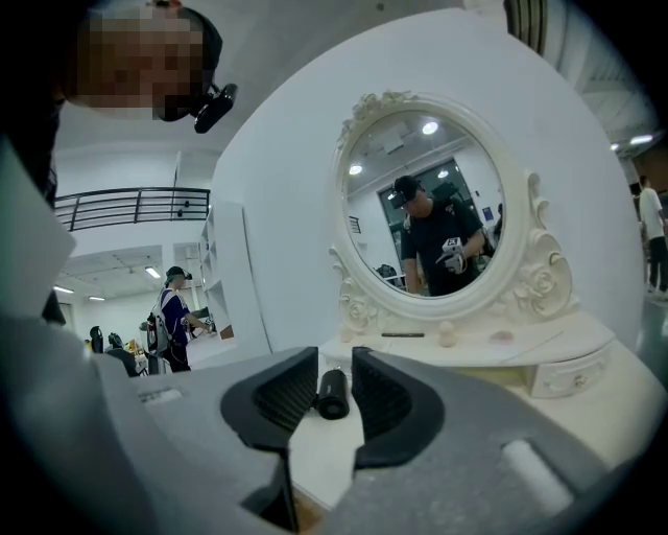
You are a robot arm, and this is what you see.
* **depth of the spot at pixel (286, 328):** 0.92 meters
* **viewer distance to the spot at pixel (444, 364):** 0.26 meters
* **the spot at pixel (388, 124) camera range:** 0.39 meters
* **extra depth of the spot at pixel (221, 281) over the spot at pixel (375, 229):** 0.51 meters
